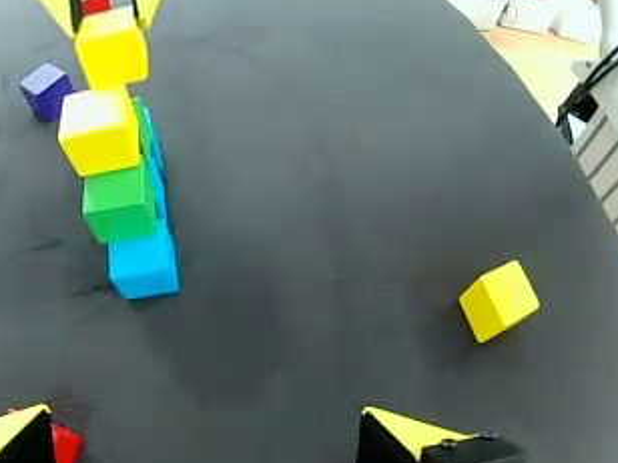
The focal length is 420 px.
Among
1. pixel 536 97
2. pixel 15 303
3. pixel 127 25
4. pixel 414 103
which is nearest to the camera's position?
pixel 127 25

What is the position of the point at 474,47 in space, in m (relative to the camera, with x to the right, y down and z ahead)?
(0.173, -0.180, 0.371)

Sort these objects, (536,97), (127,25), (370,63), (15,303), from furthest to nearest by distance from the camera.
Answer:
1. (536,97)
2. (370,63)
3. (15,303)
4. (127,25)

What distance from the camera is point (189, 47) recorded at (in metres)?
0.325

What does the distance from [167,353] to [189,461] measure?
5.7 centimetres

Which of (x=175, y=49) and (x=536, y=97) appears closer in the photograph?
(x=175, y=49)

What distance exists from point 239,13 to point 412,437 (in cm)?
37.9

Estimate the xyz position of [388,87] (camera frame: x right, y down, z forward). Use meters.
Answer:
(0.067, -0.113, 0.319)

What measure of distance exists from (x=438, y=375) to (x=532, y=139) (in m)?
0.218

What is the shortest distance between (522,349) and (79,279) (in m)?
0.264

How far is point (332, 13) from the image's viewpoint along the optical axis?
370mm

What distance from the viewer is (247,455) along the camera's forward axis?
0.180 metres

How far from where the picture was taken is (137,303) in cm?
21.1

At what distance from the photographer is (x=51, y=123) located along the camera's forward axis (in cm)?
27.2

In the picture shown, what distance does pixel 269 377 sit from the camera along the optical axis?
20.1cm

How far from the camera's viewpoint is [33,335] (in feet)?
0.632

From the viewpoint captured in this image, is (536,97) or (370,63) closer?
(370,63)

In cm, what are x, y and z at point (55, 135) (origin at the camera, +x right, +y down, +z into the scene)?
(-18.3, -7.6, 26.6)

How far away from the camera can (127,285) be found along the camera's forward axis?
19.6cm

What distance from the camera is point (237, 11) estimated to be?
0.360 meters

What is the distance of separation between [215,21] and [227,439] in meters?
0.341

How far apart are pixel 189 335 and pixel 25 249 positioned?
12.2cm
